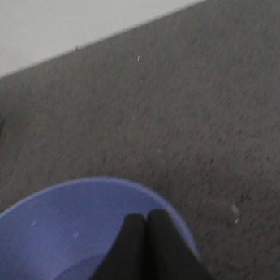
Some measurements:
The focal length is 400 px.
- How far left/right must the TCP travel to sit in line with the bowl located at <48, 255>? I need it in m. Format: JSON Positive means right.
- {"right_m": -0.065}
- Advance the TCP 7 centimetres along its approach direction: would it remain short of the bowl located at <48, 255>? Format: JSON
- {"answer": true}
